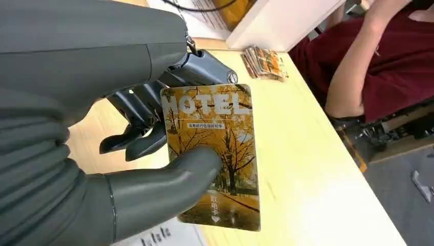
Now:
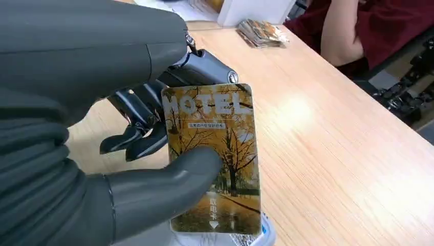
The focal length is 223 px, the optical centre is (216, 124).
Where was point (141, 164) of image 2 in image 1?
hidden
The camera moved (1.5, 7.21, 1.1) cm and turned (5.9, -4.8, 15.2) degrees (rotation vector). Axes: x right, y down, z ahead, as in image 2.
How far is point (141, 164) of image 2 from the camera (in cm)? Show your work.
Match in image 1: hidden, so can't triangulate
Depth by eye ~ 17.6 cm
